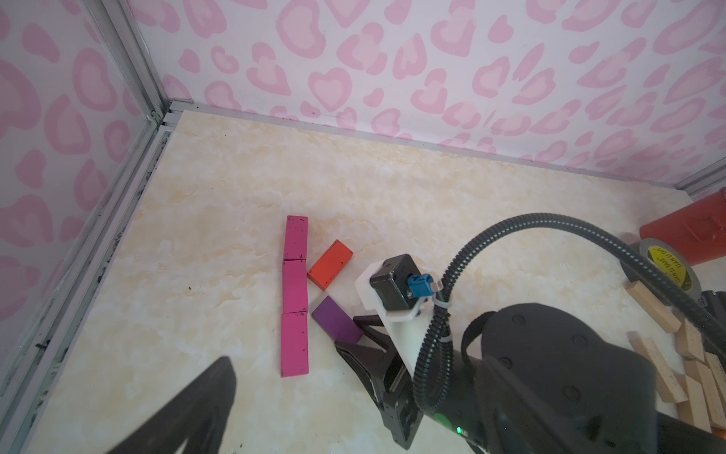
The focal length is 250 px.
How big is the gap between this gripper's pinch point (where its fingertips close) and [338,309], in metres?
0.21

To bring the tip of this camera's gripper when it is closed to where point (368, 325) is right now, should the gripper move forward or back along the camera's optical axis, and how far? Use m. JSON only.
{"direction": "forward", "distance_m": 0.179}

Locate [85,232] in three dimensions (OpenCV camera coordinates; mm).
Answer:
(-365, 9, 342)

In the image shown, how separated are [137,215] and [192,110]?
0.21 meters

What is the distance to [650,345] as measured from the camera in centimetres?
38.1

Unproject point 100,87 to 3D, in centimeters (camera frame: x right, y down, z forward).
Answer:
(-36.0, -18.3, 35.8)

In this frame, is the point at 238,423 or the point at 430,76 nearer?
the point at 238,423

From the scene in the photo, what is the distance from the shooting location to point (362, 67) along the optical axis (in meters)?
0.41

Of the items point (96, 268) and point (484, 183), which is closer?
point (96, 268)

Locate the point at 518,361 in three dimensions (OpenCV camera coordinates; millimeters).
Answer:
(79, 61, 122)

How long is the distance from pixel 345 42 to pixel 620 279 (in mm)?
583

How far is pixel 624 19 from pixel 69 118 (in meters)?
0.76

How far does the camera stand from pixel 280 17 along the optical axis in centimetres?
35.7

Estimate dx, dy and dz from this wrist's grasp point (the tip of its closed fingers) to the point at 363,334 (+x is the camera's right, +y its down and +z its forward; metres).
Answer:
(0.009, 0.065, 0.192)

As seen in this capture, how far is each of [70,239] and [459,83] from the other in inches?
23.94

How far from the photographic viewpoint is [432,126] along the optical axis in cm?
50.1

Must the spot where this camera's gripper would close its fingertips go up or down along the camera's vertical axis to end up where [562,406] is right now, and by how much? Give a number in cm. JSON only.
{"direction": "down", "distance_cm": 2.1}

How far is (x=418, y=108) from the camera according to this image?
1.539 ft

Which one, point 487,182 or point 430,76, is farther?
point 487,182

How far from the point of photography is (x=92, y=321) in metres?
0.26

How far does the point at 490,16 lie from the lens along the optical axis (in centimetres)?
35.7

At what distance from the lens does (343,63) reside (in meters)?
0.41

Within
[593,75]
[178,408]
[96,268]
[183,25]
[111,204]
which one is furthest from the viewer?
[593,75]

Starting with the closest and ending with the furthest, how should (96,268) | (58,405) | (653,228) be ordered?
(58,405) → (96,268) → (653,228)

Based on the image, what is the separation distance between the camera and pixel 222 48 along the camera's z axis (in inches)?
15.23

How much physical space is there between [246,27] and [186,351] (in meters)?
0.40

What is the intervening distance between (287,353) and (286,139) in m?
0.31
